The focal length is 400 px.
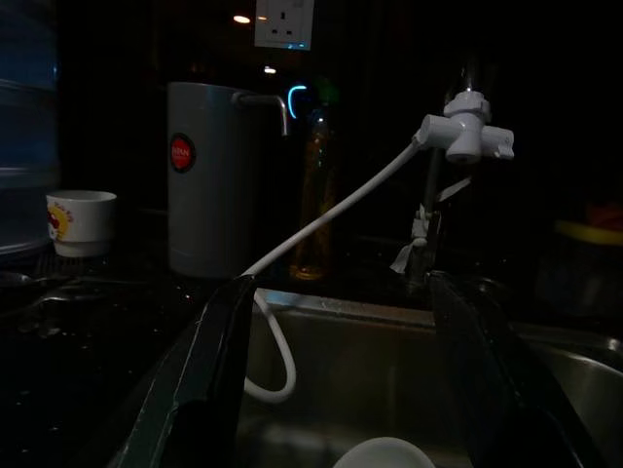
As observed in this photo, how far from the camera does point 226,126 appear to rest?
451 millimetres

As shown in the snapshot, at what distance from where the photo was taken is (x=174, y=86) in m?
0.452

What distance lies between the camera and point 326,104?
0.510 m

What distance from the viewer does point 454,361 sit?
88mm

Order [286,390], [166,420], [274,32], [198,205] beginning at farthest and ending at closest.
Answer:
[274,32], [198,205], [286,390], [166,420]

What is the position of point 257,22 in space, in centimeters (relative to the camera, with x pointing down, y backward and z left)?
(-28.0, -54.4, 7.7)

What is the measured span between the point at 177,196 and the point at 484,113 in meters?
0.347

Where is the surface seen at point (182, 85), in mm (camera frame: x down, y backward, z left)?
(-159, -446, 148)

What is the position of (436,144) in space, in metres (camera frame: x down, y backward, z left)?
(-0.072, -0.350, -0.110)

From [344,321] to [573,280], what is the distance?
0.309 metres

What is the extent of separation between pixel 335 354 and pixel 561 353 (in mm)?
273

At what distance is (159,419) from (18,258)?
1.783 feet

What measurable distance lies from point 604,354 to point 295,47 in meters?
0.557

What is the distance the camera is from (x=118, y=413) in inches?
10.01

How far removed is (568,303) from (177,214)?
0.523 meters

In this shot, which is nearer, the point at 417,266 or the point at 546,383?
the point at 546,383

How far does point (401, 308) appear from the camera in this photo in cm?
51.1

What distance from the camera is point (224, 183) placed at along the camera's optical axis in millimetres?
469

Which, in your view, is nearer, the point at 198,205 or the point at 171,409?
the point at 171,409

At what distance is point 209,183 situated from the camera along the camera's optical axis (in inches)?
18.31

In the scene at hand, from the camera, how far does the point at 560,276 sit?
52.9 centimetres

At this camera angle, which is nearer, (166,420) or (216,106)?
(166,420)

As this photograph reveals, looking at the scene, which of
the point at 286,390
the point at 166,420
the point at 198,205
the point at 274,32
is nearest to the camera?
the point at 166,420
